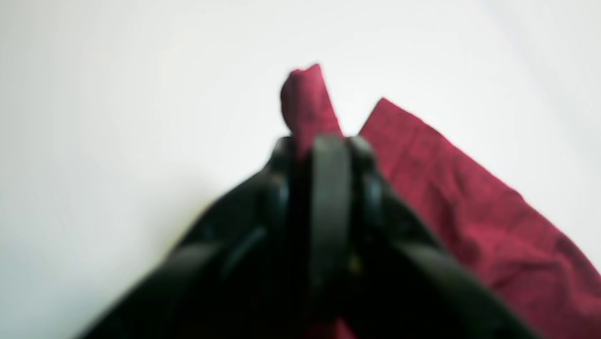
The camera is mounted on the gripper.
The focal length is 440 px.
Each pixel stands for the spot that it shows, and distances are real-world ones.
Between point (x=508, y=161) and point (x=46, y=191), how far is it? about 8.1 inches
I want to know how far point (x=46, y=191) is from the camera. about 7.1 inches
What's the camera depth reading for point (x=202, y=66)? about 8.2 inches
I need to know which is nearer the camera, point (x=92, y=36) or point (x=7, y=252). point (x=7, y=252)
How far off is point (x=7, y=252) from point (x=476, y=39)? about 9.3 inches
